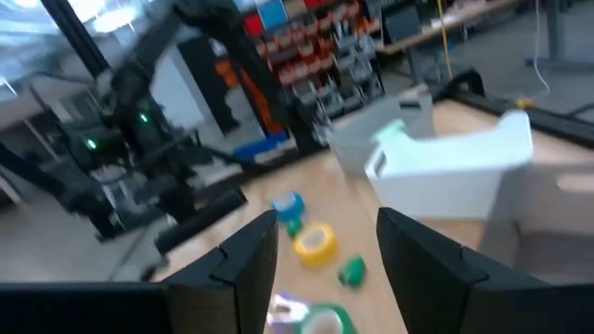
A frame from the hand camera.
How deep is the yellow tape roll relative to the fingertips, in the gripper's pointing direction?
A. 6 in
B. 3 in
C. 21 in
D. 11 in
Answer:
D
